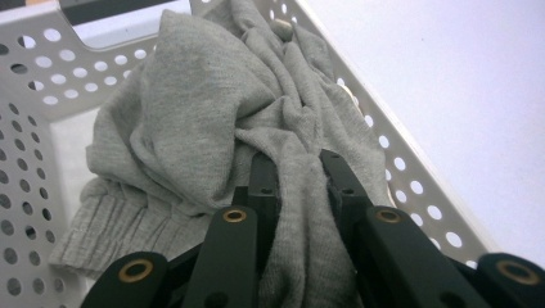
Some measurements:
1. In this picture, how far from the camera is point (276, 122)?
about 12.1 centimeters
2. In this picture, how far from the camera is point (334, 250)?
about 7.6 centimeters
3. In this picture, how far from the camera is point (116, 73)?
about 21.8 centimeters
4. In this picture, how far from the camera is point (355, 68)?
about 16.2 centimeters
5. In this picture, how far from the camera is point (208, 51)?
about 10.2 centimeters
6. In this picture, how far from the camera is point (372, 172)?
about 12.2 centimeters
